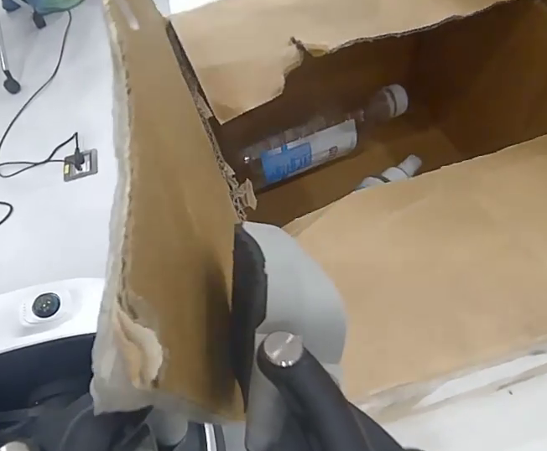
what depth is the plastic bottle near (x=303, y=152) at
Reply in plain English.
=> Approximately 37.9 centimeters.
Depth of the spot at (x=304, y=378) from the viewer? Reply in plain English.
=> I'd say 8.0 centimeters.
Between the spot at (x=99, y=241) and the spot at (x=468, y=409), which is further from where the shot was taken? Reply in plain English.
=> I'd go with the spot at (x=99, y=241).
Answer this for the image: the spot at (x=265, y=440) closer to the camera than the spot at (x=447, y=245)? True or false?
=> True
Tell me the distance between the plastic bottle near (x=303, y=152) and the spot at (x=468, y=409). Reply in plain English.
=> About 24.6 centimeters, straight-line.
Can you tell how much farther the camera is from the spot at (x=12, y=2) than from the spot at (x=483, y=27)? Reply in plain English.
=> Estimated 154.3 centimeters.
